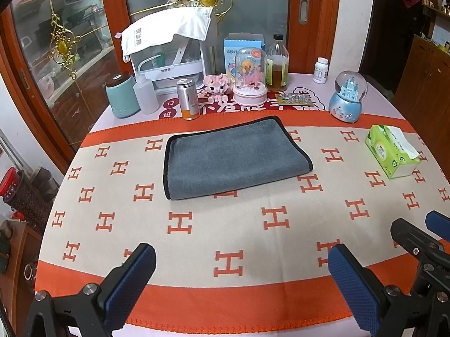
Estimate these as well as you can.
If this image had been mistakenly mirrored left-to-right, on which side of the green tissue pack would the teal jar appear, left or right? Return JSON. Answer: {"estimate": "right"}
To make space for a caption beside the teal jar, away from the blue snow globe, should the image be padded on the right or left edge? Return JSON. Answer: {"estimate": "left"}
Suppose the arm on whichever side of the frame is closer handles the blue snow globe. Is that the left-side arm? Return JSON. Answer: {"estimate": "no"}
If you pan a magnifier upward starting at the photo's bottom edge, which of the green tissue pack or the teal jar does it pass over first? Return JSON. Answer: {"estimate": "the green tissue pack"}
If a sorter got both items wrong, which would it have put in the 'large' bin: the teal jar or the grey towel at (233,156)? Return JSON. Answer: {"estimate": "the teal jar"}
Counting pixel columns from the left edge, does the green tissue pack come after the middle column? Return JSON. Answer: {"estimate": "yes"}
